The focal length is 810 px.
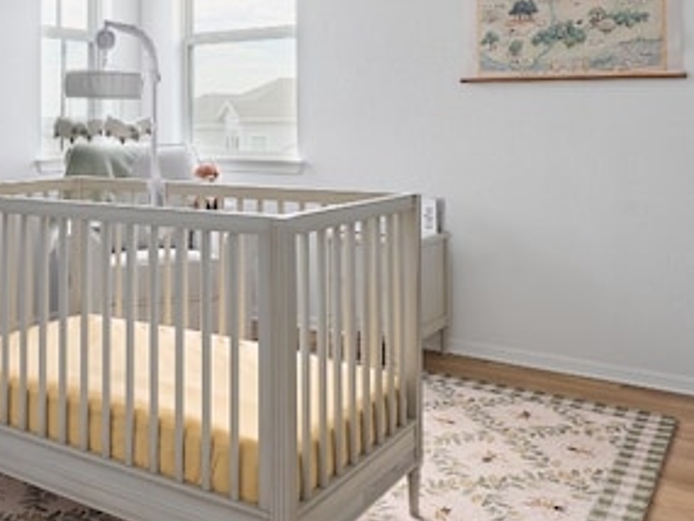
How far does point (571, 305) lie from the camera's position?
3687 mm

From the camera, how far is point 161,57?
4.47 m

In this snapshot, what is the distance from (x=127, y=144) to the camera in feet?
13.1

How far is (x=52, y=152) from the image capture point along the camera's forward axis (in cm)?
404

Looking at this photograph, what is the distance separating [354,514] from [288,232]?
72 centimetres

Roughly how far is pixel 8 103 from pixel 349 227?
257 centimetres

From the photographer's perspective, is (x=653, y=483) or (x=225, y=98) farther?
(x=225, y=98)

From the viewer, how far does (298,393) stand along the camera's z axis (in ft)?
6.02

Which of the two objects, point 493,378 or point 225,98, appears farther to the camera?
point 225,98

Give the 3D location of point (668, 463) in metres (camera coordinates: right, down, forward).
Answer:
(0.96, 0.61, 2.82)

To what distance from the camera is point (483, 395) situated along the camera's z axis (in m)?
3.38

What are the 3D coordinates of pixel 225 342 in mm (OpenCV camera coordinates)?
(-342, 222, 2260)

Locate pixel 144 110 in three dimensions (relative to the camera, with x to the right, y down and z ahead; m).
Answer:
(-1.19, -0.88, 4.63)

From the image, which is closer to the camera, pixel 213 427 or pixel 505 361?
pixel 213 427

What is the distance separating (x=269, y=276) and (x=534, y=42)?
2.32 meters

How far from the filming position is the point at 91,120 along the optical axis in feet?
12.1

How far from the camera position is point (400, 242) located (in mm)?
2137

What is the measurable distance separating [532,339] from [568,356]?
16cm

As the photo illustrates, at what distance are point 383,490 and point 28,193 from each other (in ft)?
5.10

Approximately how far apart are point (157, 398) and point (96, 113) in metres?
2.85

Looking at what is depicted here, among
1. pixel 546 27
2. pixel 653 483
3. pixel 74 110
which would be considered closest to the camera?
pixel 653 483

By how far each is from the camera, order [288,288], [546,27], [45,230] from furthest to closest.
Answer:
[546,27], [45,230], [288,288]

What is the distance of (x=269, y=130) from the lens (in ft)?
14.1
